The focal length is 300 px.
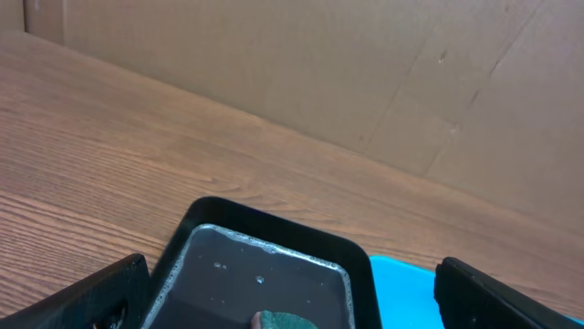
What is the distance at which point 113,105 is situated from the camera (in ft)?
1.505

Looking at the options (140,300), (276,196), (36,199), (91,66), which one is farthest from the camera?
(91,66)

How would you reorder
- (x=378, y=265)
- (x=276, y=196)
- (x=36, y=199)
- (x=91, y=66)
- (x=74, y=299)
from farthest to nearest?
(x=91, y=66) > (x=276, y=196) > (x=378, y=265) > (x=36, y=199) > (x=74, y=299)

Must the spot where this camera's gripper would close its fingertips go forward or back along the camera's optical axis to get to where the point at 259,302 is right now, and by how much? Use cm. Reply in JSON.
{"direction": "forward", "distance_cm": 16.8}

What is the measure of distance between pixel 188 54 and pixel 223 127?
0.184 m

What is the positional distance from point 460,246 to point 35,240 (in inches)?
21.05

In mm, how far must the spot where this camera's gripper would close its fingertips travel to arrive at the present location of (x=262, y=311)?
162

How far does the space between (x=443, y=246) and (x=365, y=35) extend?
1.257 ft

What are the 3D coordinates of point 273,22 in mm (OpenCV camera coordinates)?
(-36, -262, 542)

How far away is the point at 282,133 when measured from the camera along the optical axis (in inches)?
23.09

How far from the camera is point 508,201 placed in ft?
2.203

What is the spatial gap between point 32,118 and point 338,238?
0.404 meters

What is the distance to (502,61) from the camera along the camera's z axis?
53.7 centimetres

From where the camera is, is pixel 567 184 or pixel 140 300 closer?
pixel 140 300

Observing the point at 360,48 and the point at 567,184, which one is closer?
the point at 360,48

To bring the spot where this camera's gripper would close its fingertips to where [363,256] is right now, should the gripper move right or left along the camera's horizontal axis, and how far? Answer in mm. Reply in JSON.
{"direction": "right", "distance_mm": 74}

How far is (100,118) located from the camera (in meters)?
0.419

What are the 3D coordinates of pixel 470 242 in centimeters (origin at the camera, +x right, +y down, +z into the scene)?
(29.3, 12.8, 48.7)

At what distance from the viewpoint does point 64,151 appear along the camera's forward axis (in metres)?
0.341

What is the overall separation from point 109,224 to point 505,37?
0.661 meters

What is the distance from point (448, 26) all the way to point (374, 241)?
15.81 inches

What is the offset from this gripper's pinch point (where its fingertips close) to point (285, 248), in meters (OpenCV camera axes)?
(-0.008, 0.056, 0.226)

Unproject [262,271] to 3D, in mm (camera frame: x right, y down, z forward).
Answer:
(-30, 104, 291)

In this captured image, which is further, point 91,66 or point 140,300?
point 91,66

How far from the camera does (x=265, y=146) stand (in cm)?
51.8

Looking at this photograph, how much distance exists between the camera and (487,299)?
71 mm

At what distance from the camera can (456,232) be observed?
500 mm
